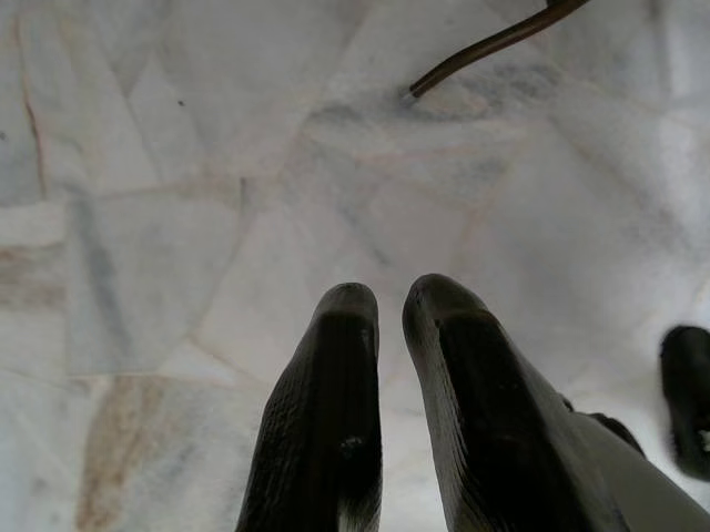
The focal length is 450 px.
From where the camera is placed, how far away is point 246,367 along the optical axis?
74.0 cm

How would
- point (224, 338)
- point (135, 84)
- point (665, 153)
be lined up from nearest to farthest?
point (665, 153), point (224, 338), point (135, 84)

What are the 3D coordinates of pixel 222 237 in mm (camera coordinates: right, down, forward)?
(-239, -53, 783)

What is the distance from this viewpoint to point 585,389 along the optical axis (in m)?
0.631

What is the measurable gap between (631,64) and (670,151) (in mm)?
143

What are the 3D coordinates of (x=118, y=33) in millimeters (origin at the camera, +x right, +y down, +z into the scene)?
(-472, -458, 869)

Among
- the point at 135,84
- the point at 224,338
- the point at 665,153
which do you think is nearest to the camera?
the point at 665,153

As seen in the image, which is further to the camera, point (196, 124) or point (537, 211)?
point (196, 124)

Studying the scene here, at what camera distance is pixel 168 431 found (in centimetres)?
76.5

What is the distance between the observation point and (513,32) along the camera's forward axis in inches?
22.43

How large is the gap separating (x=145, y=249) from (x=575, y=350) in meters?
0.737

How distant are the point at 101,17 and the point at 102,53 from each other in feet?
0.248

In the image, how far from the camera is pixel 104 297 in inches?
32.65

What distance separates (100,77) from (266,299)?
0.565 metres

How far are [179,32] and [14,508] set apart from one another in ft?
3.073

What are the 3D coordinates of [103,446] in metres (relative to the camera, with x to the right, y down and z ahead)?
(-0.456, 0.316, 0.796)

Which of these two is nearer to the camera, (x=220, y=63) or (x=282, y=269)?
(x=282, y=269)

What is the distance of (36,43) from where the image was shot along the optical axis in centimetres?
89.6

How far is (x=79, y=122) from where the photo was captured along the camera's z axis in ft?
2.848

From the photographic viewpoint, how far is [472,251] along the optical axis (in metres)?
0.678

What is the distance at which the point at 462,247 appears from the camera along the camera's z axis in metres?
0.682

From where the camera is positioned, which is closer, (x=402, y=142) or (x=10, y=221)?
(x=402, y=142)

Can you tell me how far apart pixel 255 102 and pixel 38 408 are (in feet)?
2.281
